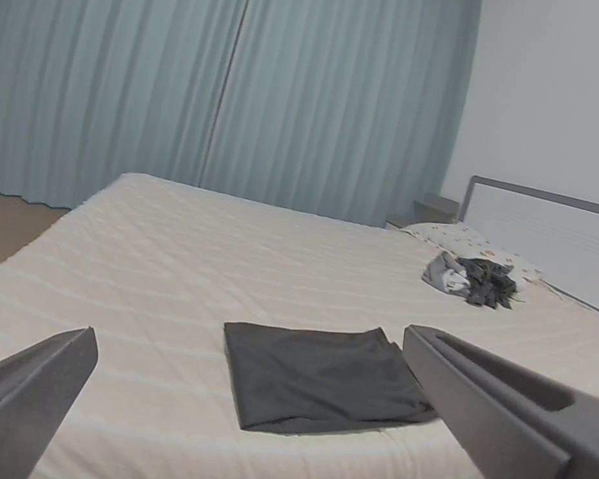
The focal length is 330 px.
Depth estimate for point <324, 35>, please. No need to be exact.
1.83 m.
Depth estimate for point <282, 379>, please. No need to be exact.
0.46 m.
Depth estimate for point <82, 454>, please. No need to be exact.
0.29 m.
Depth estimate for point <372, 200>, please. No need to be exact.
2.30 m.
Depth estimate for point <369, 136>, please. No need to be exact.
2.13 m.
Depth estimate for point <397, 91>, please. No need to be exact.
2.07 m.
